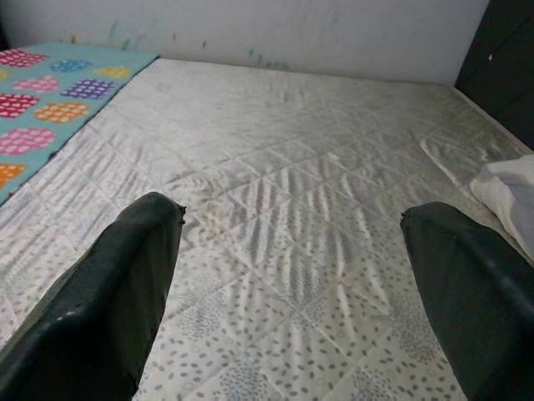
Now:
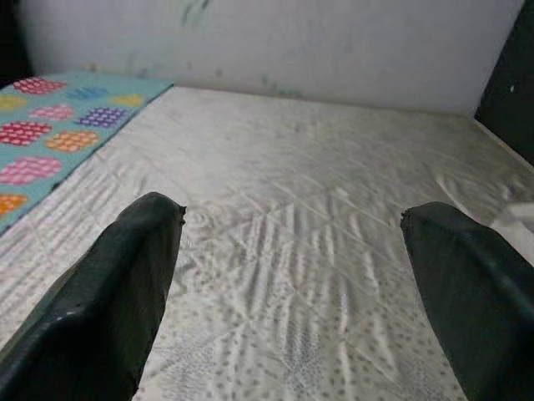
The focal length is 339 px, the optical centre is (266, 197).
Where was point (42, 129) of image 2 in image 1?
[29, 101]
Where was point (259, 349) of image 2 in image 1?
[265, 292]
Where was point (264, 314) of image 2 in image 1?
[268, 264]
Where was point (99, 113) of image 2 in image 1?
[86, 85]
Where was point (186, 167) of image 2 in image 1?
[180, 136]
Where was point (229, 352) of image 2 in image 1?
[238, 296]
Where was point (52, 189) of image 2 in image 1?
[48, 158]
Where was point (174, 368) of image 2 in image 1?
[190, 310]
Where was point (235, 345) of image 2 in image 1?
[244, 290]
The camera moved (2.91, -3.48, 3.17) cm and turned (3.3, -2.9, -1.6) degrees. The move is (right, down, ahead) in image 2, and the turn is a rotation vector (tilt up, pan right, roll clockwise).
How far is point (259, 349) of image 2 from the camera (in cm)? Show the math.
In image 1: (265, 292)
Lens distortion: small
Corrected for the turn = (265, 292) rotated by (-3.3, 2.9, 1.6) degrees = (279, 314)
Disparity in y = 314 - 349 = -35 px
Pixels from centre = 314 - 197 = 117 px
Depth = (focal length * move down - pixels from centre * move ahead) / disparity = (339 * (-3.48) - 117 * 3.17) / (-35) = (-1179.72 - 370.89) / (-35) = -1550.61 / (-35) = 44.3 cm
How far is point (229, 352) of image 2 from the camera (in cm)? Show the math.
In image 1: (238, 296)
Lens distortion: small
Corrected for the turn = (238, 296) rotated by (-3.3, 2.9, 1.6) degrees = (252, 317)
Disparity in y = 317 - 352 = -35 px
Pixels from centre = 317 - 197 = 120 px
Depth = (focal length * move down - pixels from centre * move ahead) / disparity = (339 * (-3.48) - 120 * 3.17) / (-35) = (-1179.72 - 380.4) / (-35) = -1560.12 / (-35) = 44.6 cm
